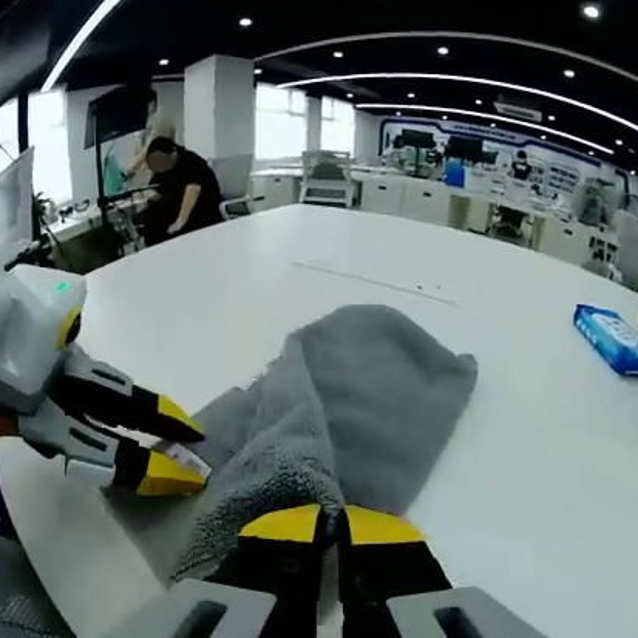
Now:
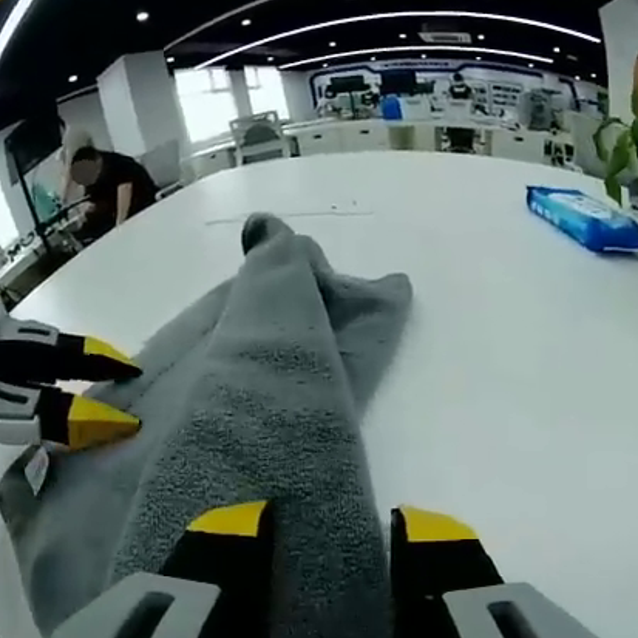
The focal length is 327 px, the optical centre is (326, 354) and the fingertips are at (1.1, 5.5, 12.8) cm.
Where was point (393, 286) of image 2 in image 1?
[463, 364]
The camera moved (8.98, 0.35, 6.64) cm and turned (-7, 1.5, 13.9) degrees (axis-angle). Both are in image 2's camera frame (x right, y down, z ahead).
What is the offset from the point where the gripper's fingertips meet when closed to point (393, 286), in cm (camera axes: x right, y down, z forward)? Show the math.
In image 1: (463, 364)
Lens distortion: too large to triangulate
Depth by eye: about 23.2 cm
Right of the camera: about 4.8 cm
Down from the camera: about -5.0 cm
From the fingertips = (right, down, depth) - fingertips = (4.8, -5.0, 23.2) - (1.1, 5.5, 12.8) = (3.7, -10.5, 10.4) cm
Is that point where the fingertips would close? no
